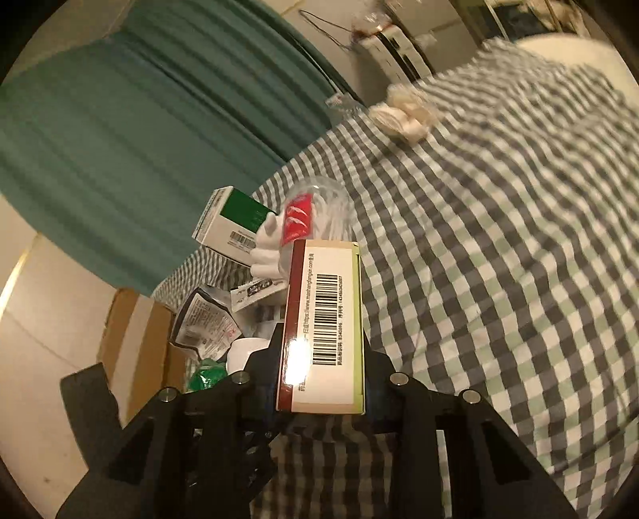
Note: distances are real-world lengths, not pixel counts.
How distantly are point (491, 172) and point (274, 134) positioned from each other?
1988mm

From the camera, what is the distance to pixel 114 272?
75.1 centimetres

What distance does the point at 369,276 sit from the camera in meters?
0.186

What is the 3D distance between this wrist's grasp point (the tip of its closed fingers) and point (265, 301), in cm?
13.8

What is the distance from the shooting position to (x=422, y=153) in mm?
204

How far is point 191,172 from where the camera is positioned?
1.214 m

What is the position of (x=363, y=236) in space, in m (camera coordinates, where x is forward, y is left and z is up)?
(0.209, -0.038, 0.027)

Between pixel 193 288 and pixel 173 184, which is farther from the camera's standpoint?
pixel 173 184

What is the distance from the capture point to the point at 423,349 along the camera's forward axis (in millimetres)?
128

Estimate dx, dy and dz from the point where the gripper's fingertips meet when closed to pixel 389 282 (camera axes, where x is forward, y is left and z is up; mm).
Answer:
(40, -49, 26)

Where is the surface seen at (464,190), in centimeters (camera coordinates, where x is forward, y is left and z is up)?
(14.9, -10.5, 5.6)

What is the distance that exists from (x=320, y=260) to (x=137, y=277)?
1.044m

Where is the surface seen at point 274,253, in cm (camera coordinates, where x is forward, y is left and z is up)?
(22.8, 4.3, 1.3)

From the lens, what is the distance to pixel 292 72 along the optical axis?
137.4 centimetres

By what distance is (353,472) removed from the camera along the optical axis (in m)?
0.117

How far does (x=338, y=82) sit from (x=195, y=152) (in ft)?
3.661

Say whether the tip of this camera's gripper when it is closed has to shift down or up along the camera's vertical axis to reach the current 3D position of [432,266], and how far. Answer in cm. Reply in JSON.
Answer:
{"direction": "up", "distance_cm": 3.7}

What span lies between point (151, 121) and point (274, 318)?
5.186ft

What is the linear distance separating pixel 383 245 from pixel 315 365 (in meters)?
0.128

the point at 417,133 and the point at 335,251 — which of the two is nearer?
the point at 335,251

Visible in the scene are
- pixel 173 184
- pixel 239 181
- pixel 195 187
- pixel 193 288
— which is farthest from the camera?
pixel 239 181

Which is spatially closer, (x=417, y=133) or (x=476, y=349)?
(x=476, y=349)

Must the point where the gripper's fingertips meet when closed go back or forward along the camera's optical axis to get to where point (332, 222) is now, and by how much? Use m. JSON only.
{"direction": "forward", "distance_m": 0.061}

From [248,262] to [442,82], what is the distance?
36.2 cm

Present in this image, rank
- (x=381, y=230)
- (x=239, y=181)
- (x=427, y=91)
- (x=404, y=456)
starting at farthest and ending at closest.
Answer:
(x=239, y=181)
(x=427, y=91)
(x=381, y=230)
(x=404, y=456)

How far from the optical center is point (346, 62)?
1.270m

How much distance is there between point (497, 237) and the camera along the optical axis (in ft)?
0.397
